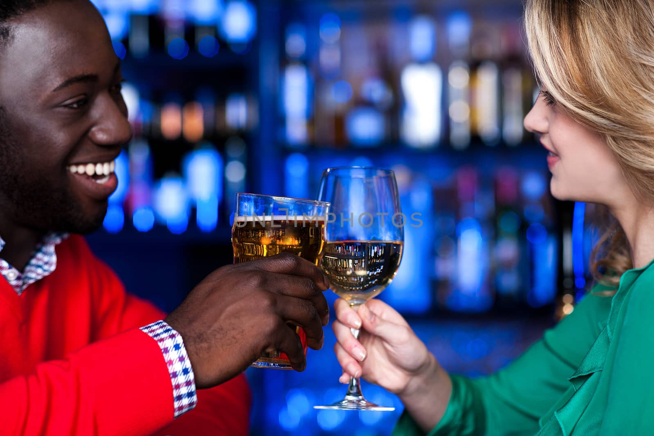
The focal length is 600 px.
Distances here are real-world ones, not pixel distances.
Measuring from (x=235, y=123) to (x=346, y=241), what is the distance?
5.83 feet

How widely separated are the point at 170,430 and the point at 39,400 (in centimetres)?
42

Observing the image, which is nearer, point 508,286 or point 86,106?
point 86,106

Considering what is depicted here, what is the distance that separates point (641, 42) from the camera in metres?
0.90

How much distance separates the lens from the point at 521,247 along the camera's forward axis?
2480 millimetres

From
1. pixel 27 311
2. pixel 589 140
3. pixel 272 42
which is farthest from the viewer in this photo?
pixel 272 42

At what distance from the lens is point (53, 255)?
1.31 m

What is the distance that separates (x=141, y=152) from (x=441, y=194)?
1.36m

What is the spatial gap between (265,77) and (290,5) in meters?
0.34

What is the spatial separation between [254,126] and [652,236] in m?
1.73

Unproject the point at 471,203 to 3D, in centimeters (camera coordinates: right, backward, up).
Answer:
(62, -258, 6)

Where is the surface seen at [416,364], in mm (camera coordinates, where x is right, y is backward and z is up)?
(172, -1156, -282)

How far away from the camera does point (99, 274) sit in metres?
1.50

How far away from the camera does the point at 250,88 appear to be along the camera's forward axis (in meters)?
2.53

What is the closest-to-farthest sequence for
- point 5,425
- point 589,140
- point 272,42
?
point 5,425
point 589,140
point 272,42

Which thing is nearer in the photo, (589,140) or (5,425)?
(5,425)

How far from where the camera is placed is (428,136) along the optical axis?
249 cm

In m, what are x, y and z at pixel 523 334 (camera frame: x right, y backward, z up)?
(0.85, -2.61, -0.51)

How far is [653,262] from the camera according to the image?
32.9 inches

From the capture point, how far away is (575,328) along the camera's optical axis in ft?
4.24

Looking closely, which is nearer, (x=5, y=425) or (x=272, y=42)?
(x=5, y=425)

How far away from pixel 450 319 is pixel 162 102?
5.30ft

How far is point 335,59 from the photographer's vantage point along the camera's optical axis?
2.70 metres
